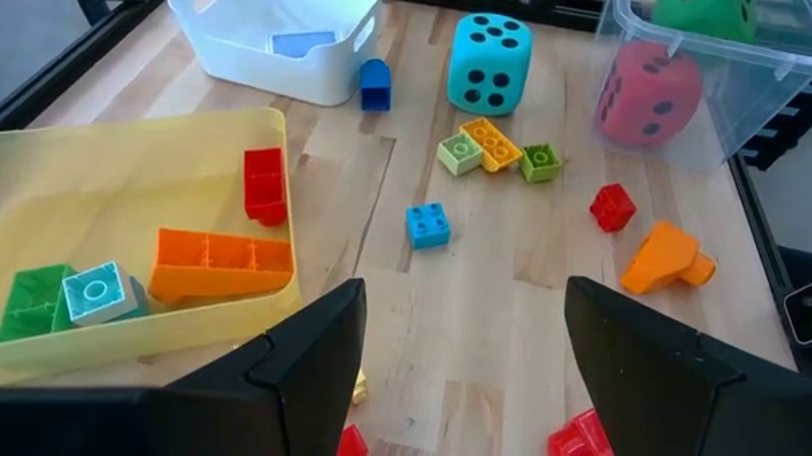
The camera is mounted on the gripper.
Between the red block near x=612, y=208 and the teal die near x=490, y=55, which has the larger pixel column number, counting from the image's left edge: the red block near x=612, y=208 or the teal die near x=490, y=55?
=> the red block
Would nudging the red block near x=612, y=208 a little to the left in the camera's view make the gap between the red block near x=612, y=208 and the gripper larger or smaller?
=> smaller
